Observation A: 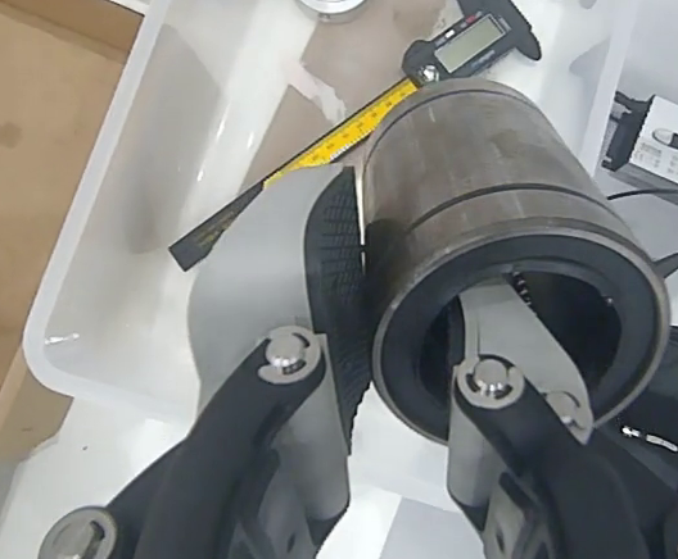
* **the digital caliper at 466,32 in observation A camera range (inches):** 12.7
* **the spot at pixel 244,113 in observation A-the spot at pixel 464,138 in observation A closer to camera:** spot at pixel 464,138 in observation A
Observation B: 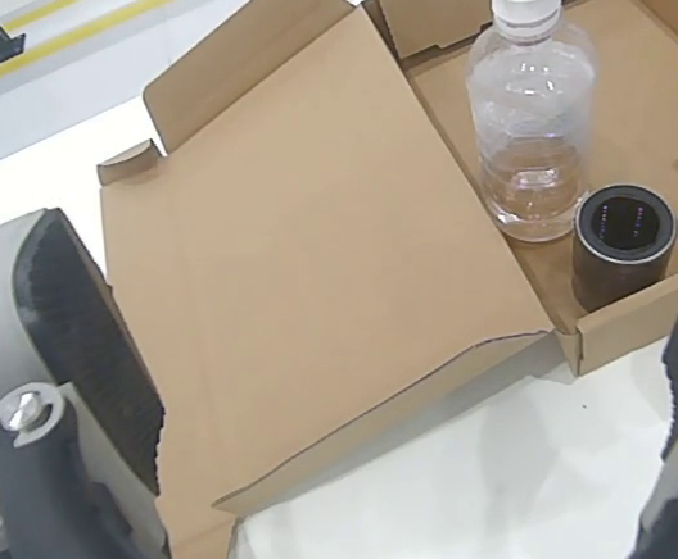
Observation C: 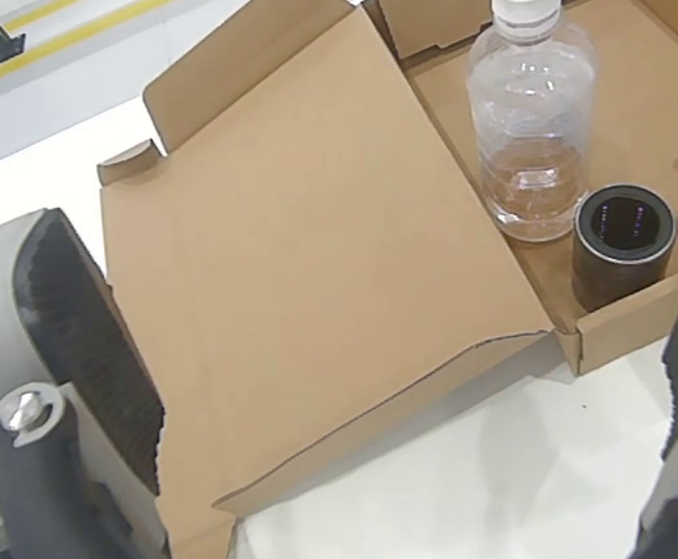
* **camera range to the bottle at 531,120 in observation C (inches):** 11.6
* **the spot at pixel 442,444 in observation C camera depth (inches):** 13.8
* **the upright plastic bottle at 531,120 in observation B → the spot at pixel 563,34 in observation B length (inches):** 1.7
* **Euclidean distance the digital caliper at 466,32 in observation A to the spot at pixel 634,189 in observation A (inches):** 31.3
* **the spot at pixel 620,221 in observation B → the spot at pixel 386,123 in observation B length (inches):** 6.3
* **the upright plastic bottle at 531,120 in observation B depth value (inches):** 11.5
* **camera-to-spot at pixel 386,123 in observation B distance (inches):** 15.7
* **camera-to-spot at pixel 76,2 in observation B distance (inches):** 90.9
